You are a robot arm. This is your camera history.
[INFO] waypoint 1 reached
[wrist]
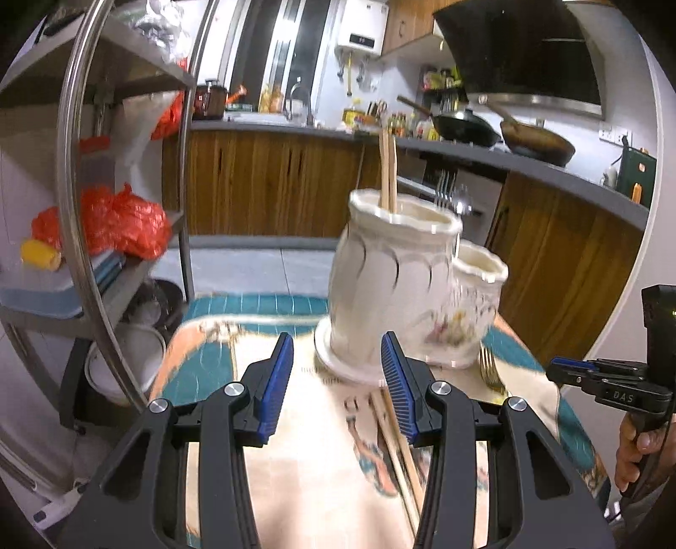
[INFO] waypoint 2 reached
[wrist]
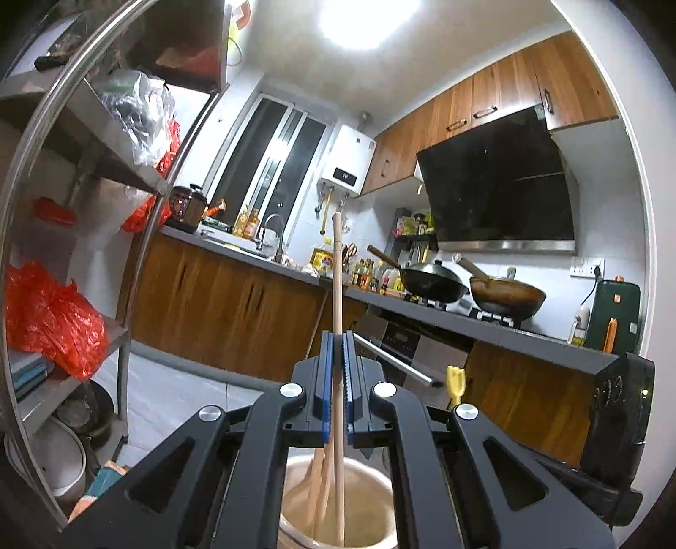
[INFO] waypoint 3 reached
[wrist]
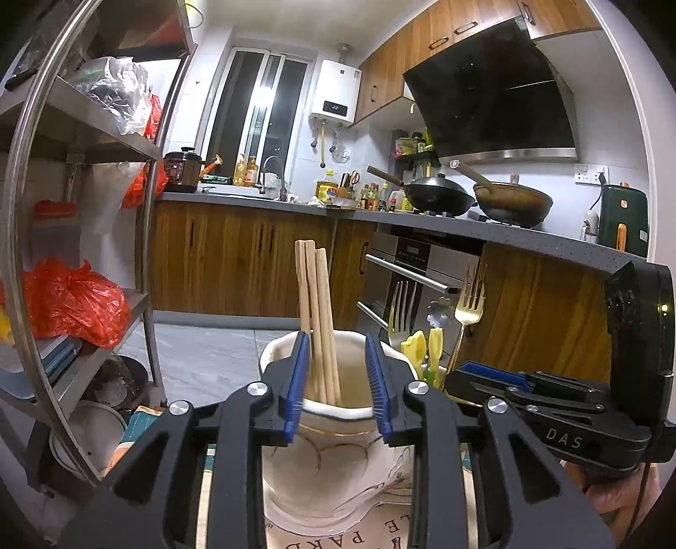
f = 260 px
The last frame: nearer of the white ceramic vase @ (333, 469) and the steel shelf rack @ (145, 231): white ceramic vase
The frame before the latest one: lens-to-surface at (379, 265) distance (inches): 73.9
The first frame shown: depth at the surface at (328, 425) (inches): 7.0
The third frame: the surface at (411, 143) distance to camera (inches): 61.3
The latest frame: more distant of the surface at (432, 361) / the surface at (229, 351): surface at (229, 351)
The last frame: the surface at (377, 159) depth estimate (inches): 72.6
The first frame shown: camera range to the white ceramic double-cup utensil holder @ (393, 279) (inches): 6.3
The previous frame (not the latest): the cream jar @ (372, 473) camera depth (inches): 5.2
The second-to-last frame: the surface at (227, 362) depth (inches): 54.2
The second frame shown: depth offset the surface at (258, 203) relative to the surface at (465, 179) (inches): 34.2
